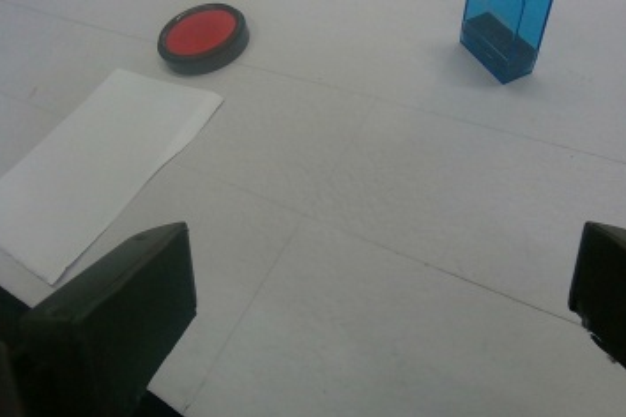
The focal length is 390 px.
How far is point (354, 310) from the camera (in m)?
0.180
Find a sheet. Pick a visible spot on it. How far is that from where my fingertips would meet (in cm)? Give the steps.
Where the fingertips would meet: pixel (376, 233), depth ≈ 11.2 cm
Sheet: pixel (96, 166), depth ≈ 25.2 cm
Ahead = object depth - fingertip depth = 25.2 - 11.2 = 14.0 cm
Right of the fingertips ≈ -17.4 cm
Down from the fingertips ≈ -3.6 cm
Total distance = sqrt(ahead^2 + right^2 + down^2) = sqrt(14.0^2 + (-17.4)^2 + (-3.6)^2) = 22.6 cm
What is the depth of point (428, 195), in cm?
20.3
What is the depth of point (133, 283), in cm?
6.7
